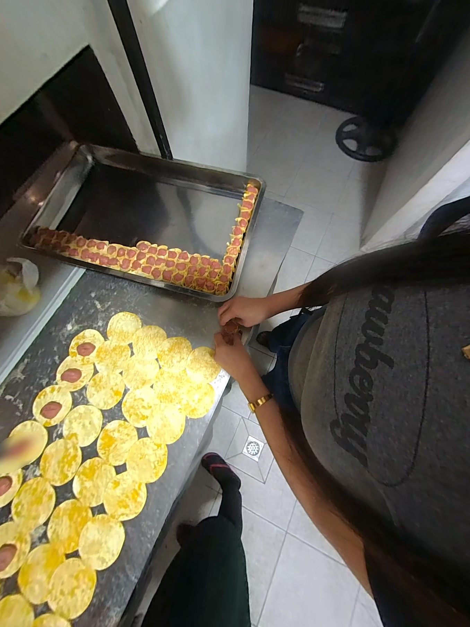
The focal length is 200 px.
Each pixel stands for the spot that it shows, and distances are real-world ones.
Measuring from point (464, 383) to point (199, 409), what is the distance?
0.438m

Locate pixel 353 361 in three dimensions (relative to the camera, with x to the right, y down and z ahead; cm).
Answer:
(10.4, 4.3, 17.8)

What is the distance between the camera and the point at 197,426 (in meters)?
0.450

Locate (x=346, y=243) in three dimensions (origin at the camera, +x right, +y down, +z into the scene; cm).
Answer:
(82.3, -51.7, 149.0)

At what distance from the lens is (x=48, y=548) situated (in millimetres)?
387

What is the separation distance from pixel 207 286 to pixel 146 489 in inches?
17.81

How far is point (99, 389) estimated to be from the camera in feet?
1.548

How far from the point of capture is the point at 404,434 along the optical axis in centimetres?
13.5

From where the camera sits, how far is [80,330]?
0.508 meters

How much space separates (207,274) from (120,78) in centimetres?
49.7

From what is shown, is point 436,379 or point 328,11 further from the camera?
point 328,11

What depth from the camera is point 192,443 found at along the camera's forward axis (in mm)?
439

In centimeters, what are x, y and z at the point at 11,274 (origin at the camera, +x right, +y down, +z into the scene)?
(-55.6, -9.7, 50.3)

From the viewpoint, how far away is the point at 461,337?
0.442 ft

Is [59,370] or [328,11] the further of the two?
[328,11]

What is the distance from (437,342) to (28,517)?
2.364 ft

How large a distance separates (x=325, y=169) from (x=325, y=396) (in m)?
1.987

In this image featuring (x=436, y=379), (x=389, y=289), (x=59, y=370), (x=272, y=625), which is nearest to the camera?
(x=436, y=379)

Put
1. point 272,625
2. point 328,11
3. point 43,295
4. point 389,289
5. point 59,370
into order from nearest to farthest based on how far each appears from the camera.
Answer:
point 389,289
point 59,370
point 43,295
point 272,625
point 328,11

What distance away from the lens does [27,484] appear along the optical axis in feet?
1.370

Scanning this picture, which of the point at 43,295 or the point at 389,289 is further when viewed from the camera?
the point at 43,295

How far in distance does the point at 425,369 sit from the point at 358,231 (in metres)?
1.716

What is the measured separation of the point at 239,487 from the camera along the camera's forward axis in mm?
1049
